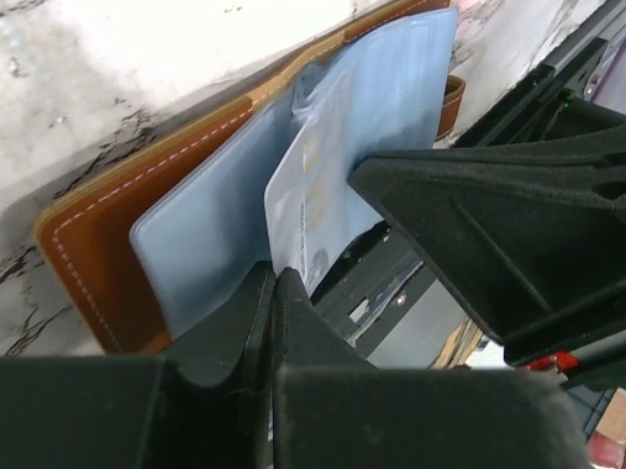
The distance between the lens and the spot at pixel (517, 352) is 16.9cm.
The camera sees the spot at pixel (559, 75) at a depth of 36.4cm.
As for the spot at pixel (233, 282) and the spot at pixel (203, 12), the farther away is the spot at pixel (233, 282).
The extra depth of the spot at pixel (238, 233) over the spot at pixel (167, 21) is 3.4cm.
